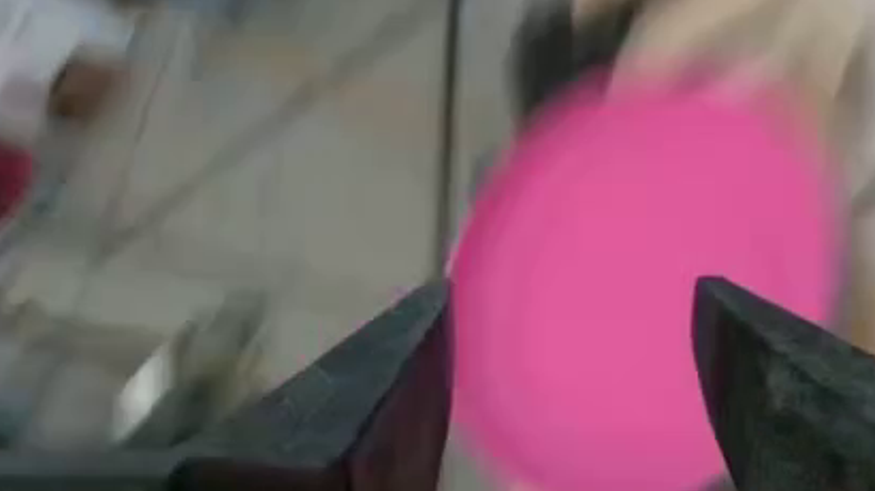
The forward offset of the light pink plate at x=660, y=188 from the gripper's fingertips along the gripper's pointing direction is 7 in.
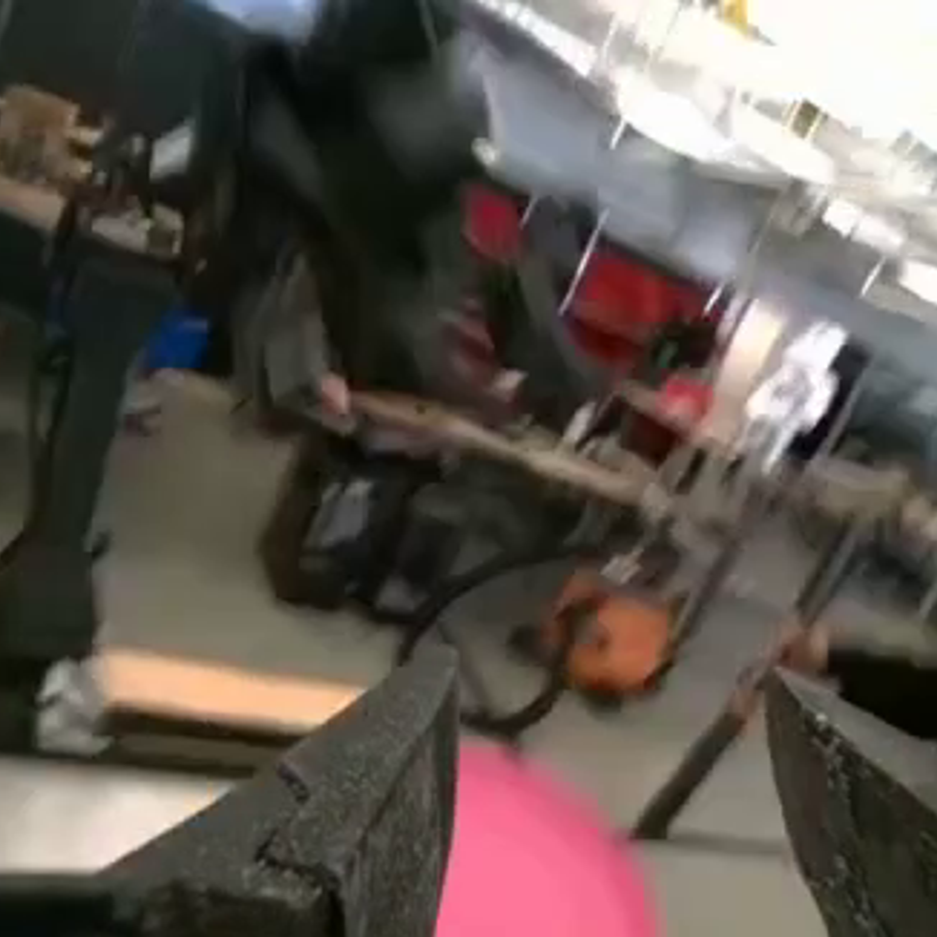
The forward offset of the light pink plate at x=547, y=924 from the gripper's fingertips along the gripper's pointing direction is 12 in.
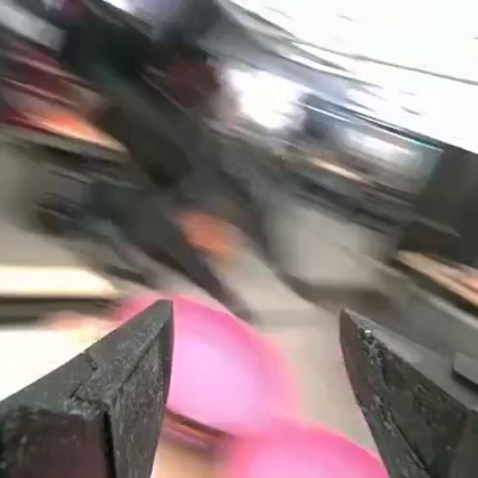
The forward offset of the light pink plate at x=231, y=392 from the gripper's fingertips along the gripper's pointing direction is 10 in.
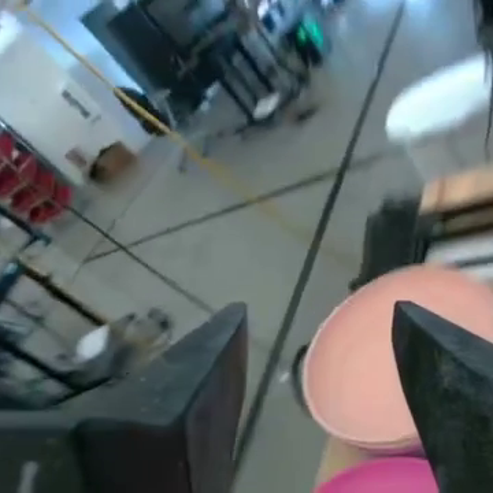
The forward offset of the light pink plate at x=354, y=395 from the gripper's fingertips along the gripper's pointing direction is 10 in.
